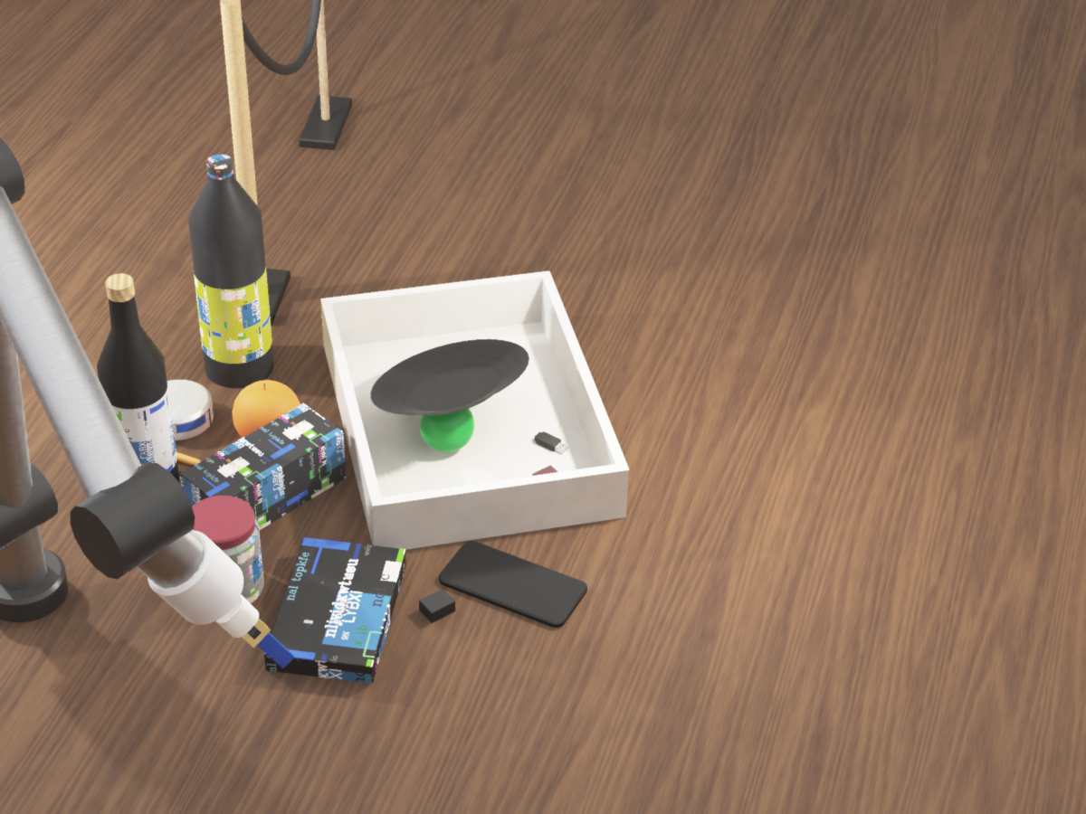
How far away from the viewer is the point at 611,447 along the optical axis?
2.38 m

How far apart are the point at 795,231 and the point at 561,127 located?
421 mm

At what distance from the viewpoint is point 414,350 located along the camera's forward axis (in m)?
2.63

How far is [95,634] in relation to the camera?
2.24m

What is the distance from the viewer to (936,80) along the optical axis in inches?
125.75

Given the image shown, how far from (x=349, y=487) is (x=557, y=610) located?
12.73 inches

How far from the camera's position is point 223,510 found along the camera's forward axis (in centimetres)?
223.6

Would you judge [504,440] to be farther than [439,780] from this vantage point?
Yes

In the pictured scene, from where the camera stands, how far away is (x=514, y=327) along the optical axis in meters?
2.68

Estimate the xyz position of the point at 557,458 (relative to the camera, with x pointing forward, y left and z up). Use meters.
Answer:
(2.477, -0.018, -0.062)

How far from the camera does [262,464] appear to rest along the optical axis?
2349 mm

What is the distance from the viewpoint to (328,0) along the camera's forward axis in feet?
11.01

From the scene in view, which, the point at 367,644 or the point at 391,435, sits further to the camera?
the point at 391,435

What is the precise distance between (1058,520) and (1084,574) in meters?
0.09

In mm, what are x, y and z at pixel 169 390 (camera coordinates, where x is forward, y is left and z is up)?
(2512, 461, 21)

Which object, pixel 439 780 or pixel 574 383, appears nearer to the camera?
pixel 439 780

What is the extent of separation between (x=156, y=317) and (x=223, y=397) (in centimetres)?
19.6

